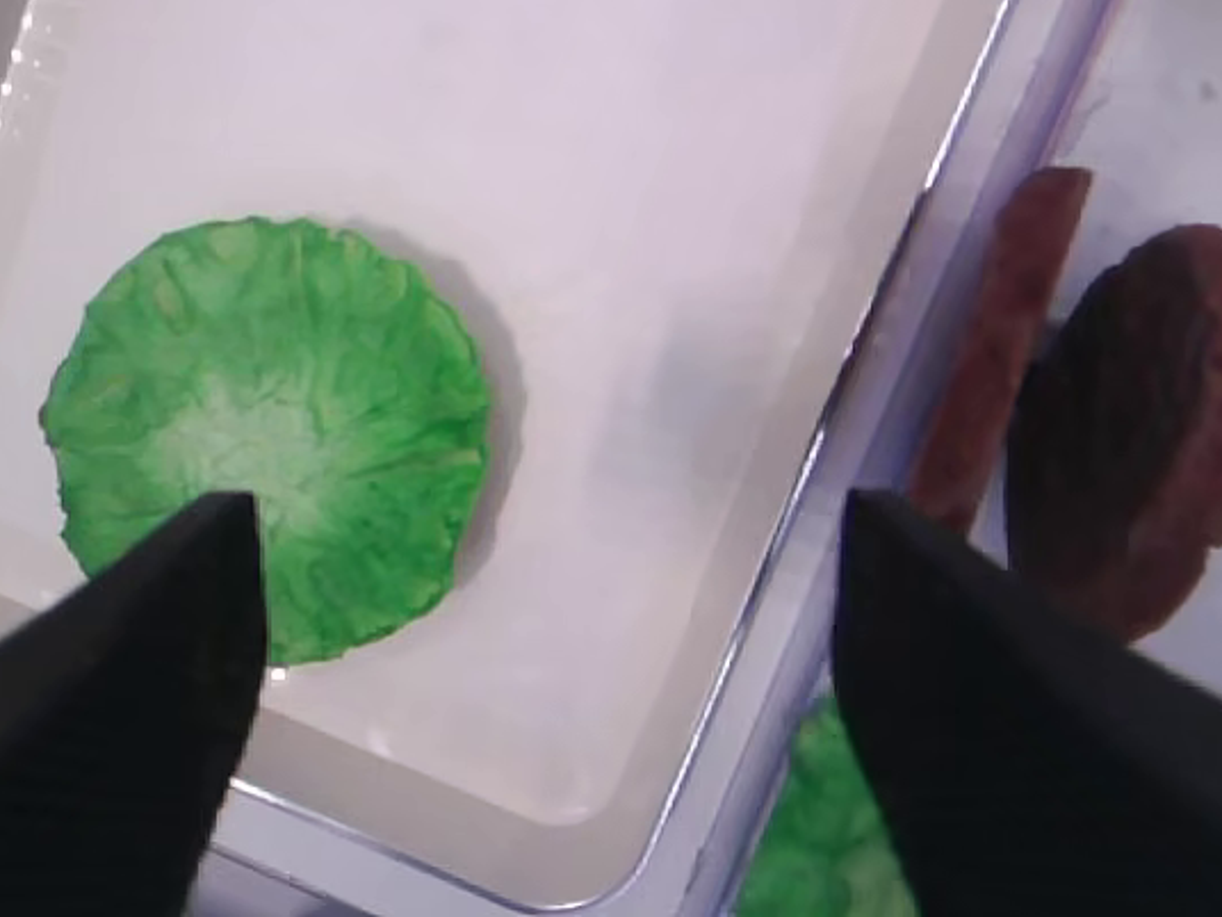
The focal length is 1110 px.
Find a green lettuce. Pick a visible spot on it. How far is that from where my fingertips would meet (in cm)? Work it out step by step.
Where the fingertips would meet: pixel (547, 562), depth ≈ 12.2 cm
Green lettuce: pixel (274, 359), depth ≈ 29.1 cm
Ahead = object depth - fingertip depth = 29.1 - 12.2 = 16.9 cm
Right of the fingertips ≈ -7.2 cm
Down from the fingertips ≈ -1.9 cm
Distance = √(ahead² + right² + down²) = √(16.9² + (-7.2)² + (-1.9)²) = 18.5 cm
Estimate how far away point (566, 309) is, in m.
0.301
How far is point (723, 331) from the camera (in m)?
0.297
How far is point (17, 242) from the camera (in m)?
0.317
